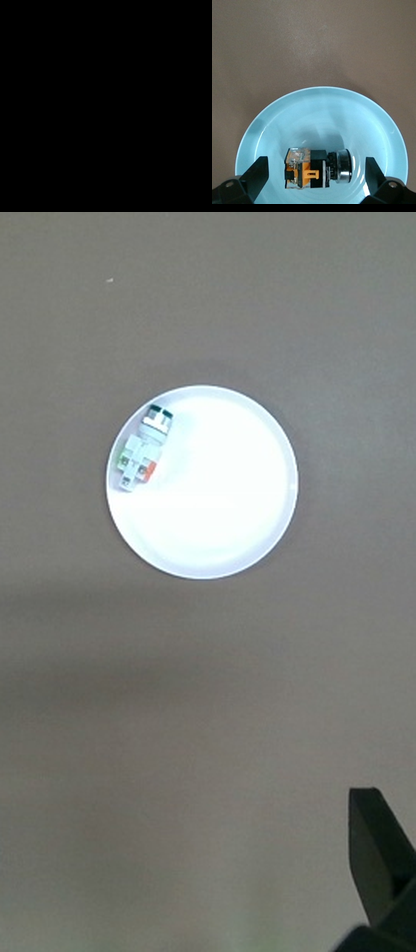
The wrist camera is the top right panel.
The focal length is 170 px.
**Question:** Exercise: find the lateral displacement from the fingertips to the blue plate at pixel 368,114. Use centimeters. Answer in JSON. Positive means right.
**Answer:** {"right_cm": 5.8}

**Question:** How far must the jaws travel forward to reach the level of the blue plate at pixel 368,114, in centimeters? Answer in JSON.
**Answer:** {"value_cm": 2.9}

